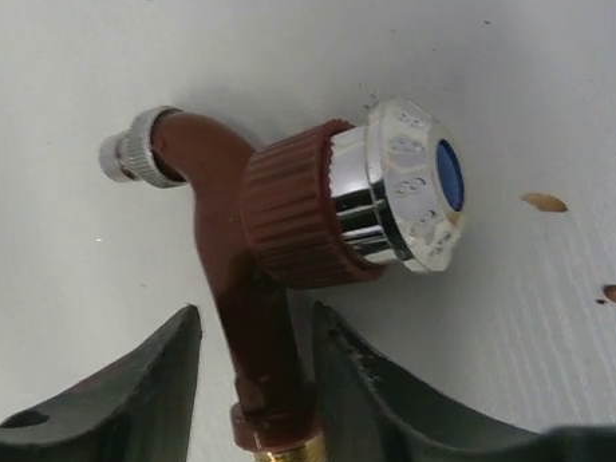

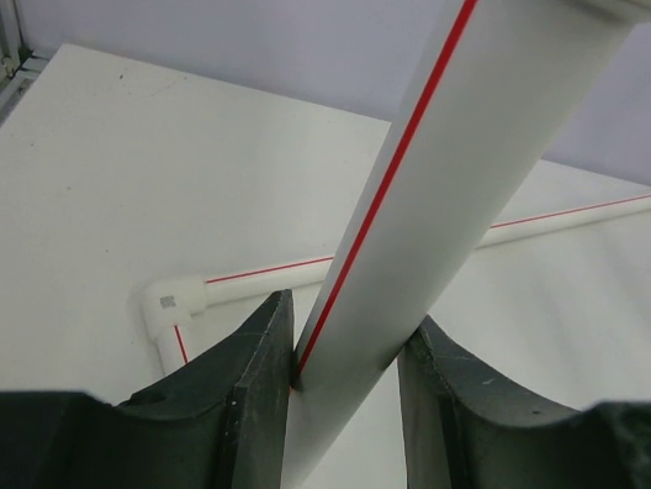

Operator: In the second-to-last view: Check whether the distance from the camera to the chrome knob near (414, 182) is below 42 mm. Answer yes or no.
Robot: No
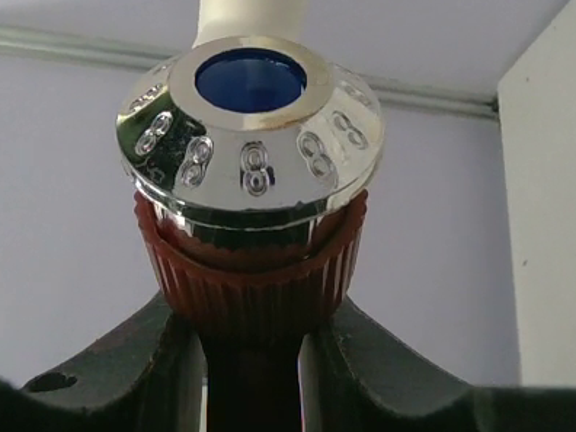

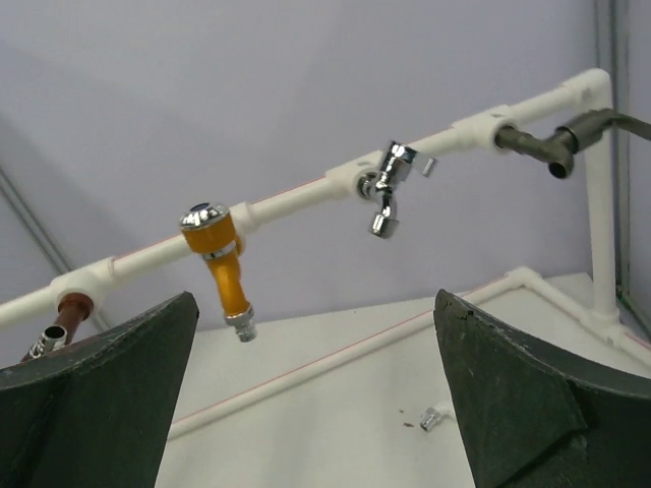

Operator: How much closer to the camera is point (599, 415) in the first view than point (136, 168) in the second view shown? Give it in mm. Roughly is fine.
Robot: 379 mm
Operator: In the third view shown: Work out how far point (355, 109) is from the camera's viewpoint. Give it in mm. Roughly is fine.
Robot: About 88 mm
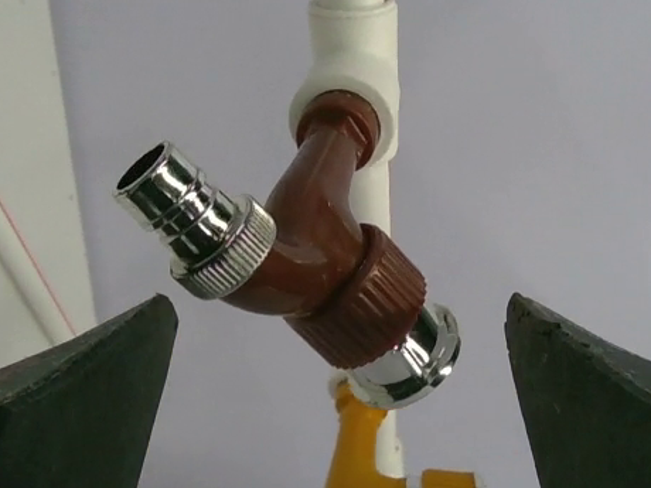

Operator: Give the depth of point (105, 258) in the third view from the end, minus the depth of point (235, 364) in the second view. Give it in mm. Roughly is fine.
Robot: 669 mm
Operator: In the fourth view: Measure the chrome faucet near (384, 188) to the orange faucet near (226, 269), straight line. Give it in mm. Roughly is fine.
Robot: About 152 mm
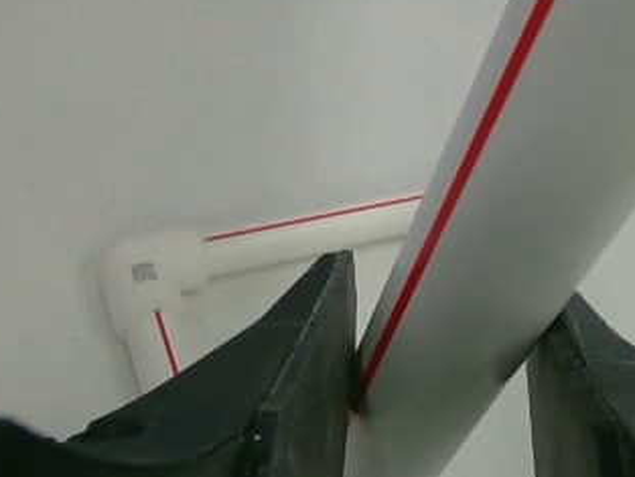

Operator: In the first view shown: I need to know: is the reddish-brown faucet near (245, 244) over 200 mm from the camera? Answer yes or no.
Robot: No
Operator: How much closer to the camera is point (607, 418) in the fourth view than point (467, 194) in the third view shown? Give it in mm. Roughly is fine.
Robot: 814 mm
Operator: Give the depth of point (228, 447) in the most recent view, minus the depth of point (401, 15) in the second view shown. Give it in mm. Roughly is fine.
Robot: -524 mm
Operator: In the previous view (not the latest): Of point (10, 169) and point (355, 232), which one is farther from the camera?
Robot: Point (10, 169)
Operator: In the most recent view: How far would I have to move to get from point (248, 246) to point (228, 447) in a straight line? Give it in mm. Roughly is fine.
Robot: About 355 mm
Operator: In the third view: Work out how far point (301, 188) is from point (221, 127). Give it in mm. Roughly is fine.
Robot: About 15 mm
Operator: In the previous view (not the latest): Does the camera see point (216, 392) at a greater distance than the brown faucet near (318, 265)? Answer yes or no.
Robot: Yes
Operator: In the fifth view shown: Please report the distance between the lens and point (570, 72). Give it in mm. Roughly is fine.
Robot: About 610 mm
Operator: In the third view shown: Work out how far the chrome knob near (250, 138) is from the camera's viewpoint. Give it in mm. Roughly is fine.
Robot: About 82 mm
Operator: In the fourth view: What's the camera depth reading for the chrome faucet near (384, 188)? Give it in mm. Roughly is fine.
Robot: About 350 mm
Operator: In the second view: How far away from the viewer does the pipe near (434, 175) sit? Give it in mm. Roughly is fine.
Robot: About 78 mm
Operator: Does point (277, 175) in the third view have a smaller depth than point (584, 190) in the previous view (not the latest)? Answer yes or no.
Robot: Yes
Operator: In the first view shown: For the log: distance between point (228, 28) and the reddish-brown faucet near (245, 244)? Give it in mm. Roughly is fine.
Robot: About 68 mm
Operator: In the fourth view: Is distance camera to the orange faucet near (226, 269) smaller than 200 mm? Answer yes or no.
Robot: No
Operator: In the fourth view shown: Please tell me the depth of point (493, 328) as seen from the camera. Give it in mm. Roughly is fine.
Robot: About 106 mm
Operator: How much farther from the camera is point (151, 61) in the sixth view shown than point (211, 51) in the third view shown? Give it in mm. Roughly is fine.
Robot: 426 mm
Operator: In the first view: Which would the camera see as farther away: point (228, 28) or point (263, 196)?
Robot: Point (228, 28)
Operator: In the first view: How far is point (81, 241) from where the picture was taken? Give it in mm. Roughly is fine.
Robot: About 187 mm
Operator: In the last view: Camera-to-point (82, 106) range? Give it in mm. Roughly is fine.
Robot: About 486 mm
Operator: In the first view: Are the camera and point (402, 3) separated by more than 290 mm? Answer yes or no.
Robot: No
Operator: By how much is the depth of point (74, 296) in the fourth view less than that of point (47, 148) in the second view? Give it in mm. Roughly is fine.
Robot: 125 mm
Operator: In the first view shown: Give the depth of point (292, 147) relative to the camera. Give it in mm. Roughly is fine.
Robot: About 117 mm
